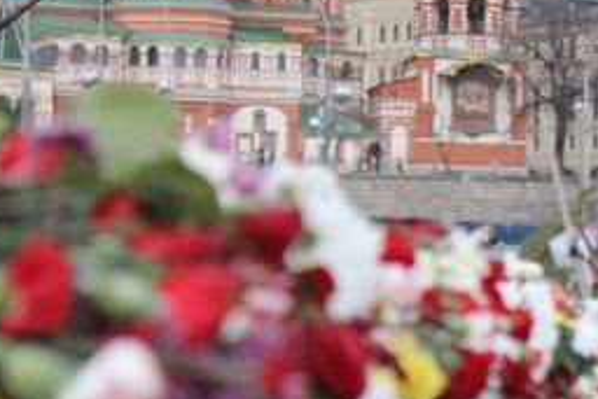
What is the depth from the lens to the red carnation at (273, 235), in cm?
362.3
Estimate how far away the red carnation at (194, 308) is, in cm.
296.5
